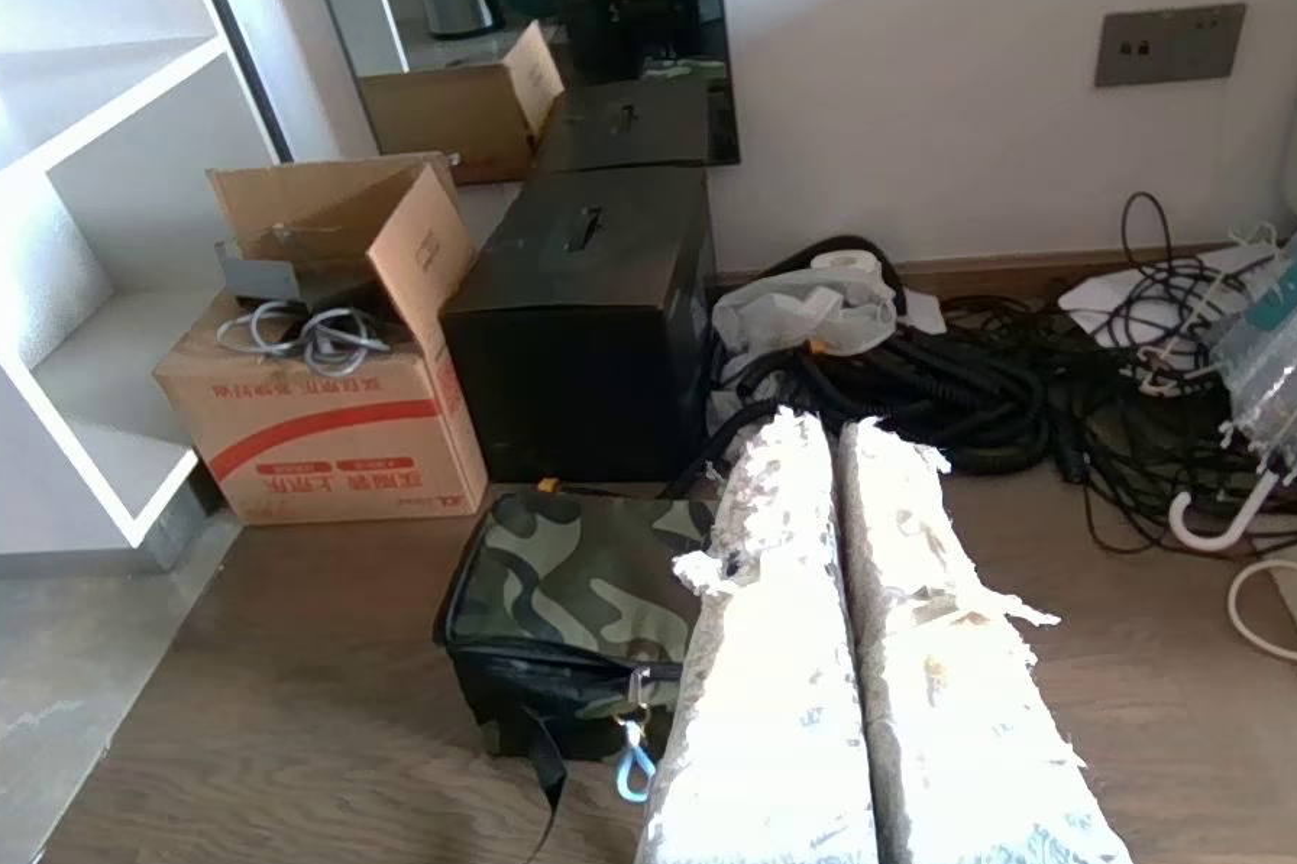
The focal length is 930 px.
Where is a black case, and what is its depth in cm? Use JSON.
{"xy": [627, 125], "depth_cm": 137.5}
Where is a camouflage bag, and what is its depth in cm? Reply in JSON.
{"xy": [569, 610], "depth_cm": 80.2}
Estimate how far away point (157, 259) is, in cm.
141.6
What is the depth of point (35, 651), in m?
1.066
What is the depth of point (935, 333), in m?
1.374
